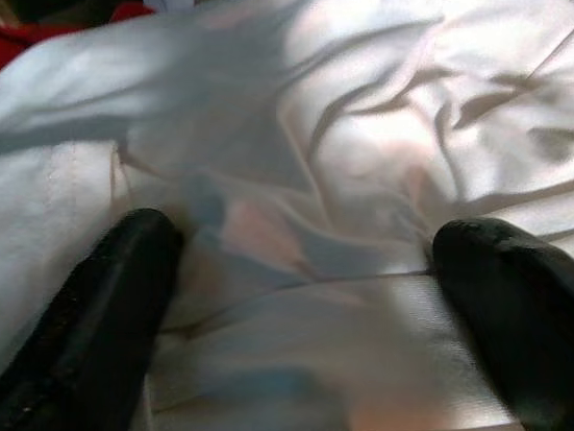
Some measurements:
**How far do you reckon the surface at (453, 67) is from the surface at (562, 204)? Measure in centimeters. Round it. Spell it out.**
seven centimetres

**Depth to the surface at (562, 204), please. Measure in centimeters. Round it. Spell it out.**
eleven centimetres

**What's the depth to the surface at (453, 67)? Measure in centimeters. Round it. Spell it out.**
sixteen centimetres

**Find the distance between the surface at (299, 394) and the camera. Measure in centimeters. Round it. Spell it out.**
seven centimetres

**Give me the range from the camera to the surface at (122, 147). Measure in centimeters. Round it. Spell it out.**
twelve centimetres

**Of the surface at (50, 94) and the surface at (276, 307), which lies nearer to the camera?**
the surface at (276, 307)

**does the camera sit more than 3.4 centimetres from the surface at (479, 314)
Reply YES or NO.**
YES

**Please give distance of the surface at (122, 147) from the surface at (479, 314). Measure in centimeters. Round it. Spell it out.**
ten centimetres

